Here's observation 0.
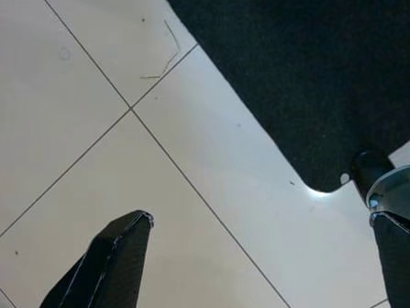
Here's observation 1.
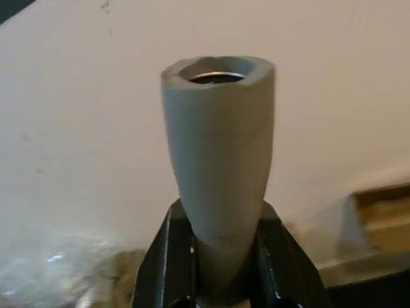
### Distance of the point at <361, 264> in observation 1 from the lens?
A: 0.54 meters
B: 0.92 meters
B

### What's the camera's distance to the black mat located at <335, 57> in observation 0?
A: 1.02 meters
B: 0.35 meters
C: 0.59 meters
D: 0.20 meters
C

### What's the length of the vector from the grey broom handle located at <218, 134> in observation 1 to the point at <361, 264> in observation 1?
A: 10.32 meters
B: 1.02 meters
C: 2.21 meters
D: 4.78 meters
B

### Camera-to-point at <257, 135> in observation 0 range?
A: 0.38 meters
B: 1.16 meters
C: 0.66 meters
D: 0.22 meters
C

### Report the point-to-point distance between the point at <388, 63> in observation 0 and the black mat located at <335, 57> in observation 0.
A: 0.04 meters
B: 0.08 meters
B

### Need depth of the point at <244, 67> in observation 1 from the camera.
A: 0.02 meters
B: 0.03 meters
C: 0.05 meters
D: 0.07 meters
D

